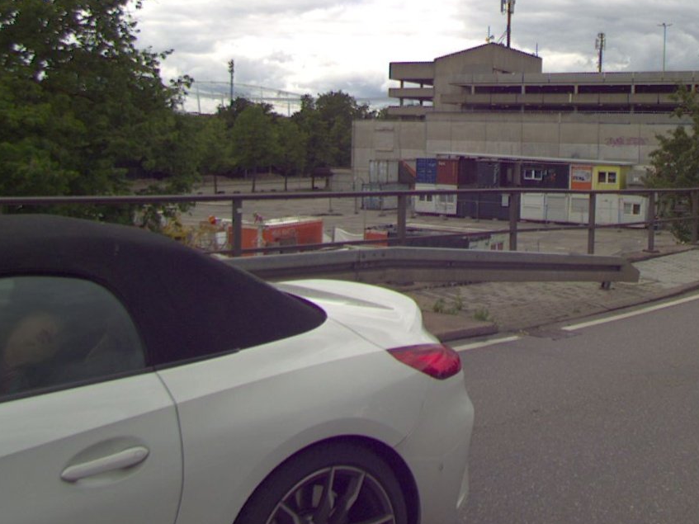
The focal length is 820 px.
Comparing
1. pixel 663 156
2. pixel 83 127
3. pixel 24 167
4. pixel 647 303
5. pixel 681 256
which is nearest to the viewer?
pixel 647 303

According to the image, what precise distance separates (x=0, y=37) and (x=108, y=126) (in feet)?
9.64

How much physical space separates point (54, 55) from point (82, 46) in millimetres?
1202

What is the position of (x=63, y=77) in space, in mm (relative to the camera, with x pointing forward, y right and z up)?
(17186, -5903, 3716)

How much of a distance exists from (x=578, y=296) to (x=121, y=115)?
1145 cm

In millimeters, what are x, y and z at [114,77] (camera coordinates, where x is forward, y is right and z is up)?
(17979, -5101, 3900)

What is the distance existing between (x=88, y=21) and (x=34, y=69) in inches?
117

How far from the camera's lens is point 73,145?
18.1 m

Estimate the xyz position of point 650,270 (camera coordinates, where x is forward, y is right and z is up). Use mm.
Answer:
(11486, 4298, -108)

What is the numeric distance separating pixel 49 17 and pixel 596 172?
6584cm

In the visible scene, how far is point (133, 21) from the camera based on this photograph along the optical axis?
56.9ft

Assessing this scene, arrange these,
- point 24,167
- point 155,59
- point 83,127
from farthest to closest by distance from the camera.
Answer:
1. point 155,59
2. point 83,127
3. point 24,167

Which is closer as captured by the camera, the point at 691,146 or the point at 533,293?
the point at 533,293

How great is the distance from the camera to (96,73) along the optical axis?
712 inches

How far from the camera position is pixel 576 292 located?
9354 mm

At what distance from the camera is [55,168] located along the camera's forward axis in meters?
15.7

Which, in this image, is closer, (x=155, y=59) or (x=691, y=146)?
(x=155, y=59)

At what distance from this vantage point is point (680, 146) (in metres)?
31.7

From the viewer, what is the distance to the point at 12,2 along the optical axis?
52.1 feet

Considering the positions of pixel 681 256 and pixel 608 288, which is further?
pixel 681 256

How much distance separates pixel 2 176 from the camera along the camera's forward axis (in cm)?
1484

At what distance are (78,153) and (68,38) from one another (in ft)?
7.92

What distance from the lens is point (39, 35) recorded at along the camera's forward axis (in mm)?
17209
